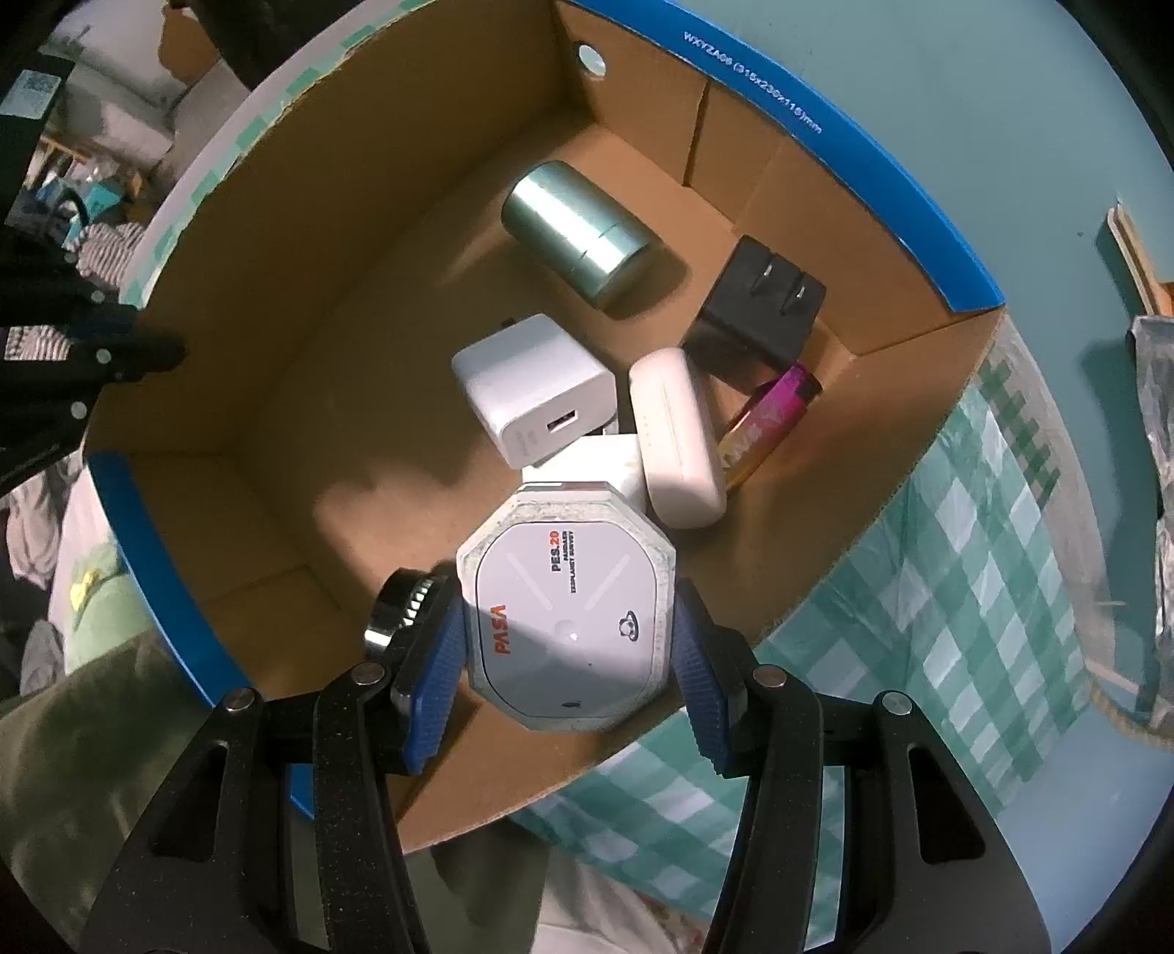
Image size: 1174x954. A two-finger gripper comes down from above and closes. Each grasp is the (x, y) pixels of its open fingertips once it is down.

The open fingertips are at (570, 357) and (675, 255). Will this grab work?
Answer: No

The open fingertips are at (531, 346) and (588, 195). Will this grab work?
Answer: No

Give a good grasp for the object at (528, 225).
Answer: [[509, 276], [641, 212]]

